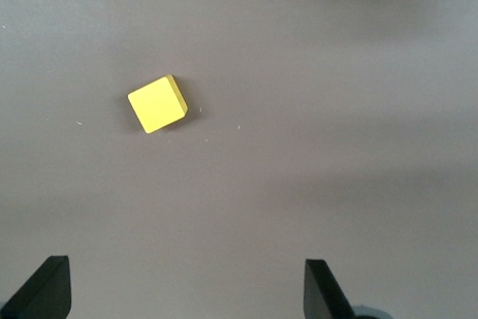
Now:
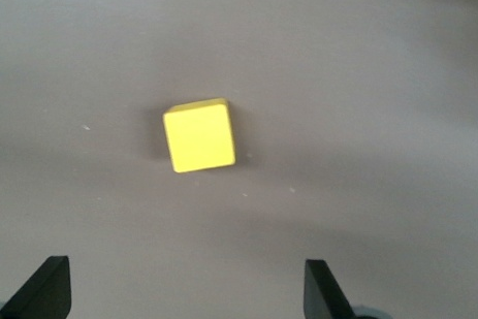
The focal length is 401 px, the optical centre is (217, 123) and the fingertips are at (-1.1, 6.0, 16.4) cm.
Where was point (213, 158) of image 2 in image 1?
[169, 115]
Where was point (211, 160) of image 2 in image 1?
[169, 118]
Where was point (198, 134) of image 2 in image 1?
[156, 101]
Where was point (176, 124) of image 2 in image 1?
[137, 99]
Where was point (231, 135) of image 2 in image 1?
[178, 97]
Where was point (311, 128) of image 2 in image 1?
[239, 78]
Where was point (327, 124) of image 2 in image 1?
[251, 72]
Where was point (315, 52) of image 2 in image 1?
[226, 23]
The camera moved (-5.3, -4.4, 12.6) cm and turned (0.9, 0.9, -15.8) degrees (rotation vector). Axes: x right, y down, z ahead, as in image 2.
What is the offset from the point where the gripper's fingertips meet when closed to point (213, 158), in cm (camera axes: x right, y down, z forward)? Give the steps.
In image 1: (169, 115)
Lens distortion: small
Corrected for the turn = (169, 115) rotated by (-0.9, -0.9, 15.8) degrees = (166, 108)
Disparity in y = 108 - 158 = -50 px
Pixels from centre = 108 - 123 = -15 px
Depth = (focal length × move down - pixels from centre × move ahead) / disparity = (401 × (-4.4) - (-15) × 12.6) / (-50) = (-1764.4 - (-189)) / (-50) = -1575.4 / (-50) = 31.5 cm
Right of the camera = (x - centre x) × depth / focal length = (213 - 217) × 31.5 / 401 = -0.3 cm
Down from the camera = (y - centre y) × depth / focal length = (158 - 123) × 31.5 / 401 = 2.7 cm
From the fingertips = (right, down, depth) - fingertips = (-0.3, 2.7, 31.5) - (-1.1, 6.0, 16.4) = (0.8, -3.3, 15.1) cm
Between the fingers? no
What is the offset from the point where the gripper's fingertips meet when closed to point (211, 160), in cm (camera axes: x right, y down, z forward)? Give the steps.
In image 1: (169, 118)
Lens distortion: small
Corrected for the turn = (169, 118) rotated by (-0.9, -0.9, 15.8) degrees = (165, 110)
Disparity in y = 110 - 160 = -50 px
Pixels from centre = 110 - 123 = -13 px
Depth = (focal length × move down - pixels from centre × move ahead) / disparity = (401 × (-4.4) - (-13) × 12.6) / (-50) = (-1764.4 - (-163.8)) / (-50) = -1600.6 / (-50) = 32.0 cm
Right of the camera = (x - centre x) × depth / focal length = (211 - 217) × 32.0 / 401 = -0.5 cm
Down from the camera = (y - centre y) × depth / focal length = (160 - 123) × 32.0 / 401 = 3.0 cm
From the fingertips = (right, down, depth) - fingertips = (-0.5, 3.0, 32.0) - (-1.1, 6.0, 16.4) = (0.6, -3.0, 15.6) cm
Between the fingers? no
